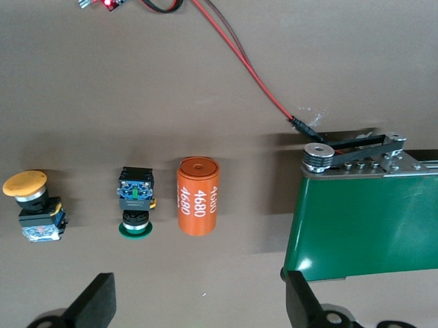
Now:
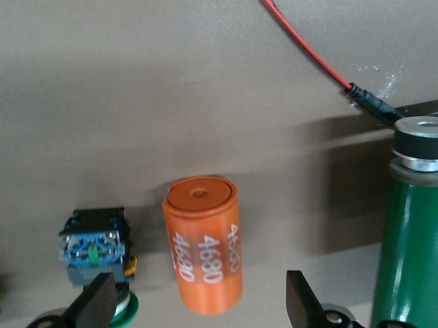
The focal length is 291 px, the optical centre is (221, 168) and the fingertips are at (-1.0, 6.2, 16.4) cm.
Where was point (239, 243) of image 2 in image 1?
[217, 197]
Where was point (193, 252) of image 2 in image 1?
[191, 198]
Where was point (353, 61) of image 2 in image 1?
[295, 104]
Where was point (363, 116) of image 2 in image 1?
[299, 135]
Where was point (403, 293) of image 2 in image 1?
[302, 238]
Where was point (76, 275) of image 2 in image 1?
[123, 203]
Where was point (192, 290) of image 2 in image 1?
[187, 220]
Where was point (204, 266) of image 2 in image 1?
[196, 207]
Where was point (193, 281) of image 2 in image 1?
[188, 214]
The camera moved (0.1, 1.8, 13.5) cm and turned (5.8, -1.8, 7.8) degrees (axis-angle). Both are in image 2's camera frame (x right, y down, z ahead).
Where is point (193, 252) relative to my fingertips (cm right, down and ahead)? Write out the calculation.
Same point in image 1: (191, 198)
Lens distortion: small
Corrected for the turn = (191, 198) rotated by (-5.8, 1.8, -7.8) degrees = (206, 231)
Shift in y = 231 - 252 = -21 px
Pixels from centre = 231 - 168 = 63 px
Depth = (focal length * move down - pixels from centre * move ahead) / shift = (291 * 1.8 - 63 * 13.5) / (-21) = (523.8 - 850.5) / (-21) = -326.7 / (-21) = 15.6 cm
Right of the camera = (x - centre x) * depth / focal length = (193 - 221) * 15.6 / 291 = -1.5 cm
Down from the camera = (y - centre y) * depth / focal length = (252 - 168) * 15.6 / 291 = 4.5 cm
From the fingertips = (right, down, depth) - fingertips = (-1.5, 4.5, 15.6) - (-1.0, 6.2, 16.4) = (-0.5, -1.7, -0.8) cm
Would closing now pinch that exact spot? maybe
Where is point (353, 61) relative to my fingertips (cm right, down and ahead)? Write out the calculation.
Same point in image 1: (295, 104)
Lens distortion: small
Corrected for the turn = (295, 104) rotated by (-5.8, 1.8, -7.8) degrees = (296, 124)
Shift in y = 124 - 61 = 63 px
Pixels from centre = 124 - 168 = -44 px
Depth = (focal length * move down - pixels from centre * move ahead) / shift = (291 * 1.8 - (-44) * 13.5) / 63 = (523.8 - (-594)) / 63 = 1117.8 / 63 = 17.7 cm
Right of the camera = (x - centre x) * depth / focal length = (353 - 221) * 17.7 / 291 = 8.0 cm
Down from the camera = (y - centre y) * depth / focal length = (61 - 168) * 17.7 / 291 = -6.5 cm
From the fingertips = (right, down, depth) - fingertips = (8.0, -6.5, 17.7) - (-1.0, 6.2, 16.4) = (9.0, -12.7, 1.3) cm
Would closing now pinch that exact spot? no
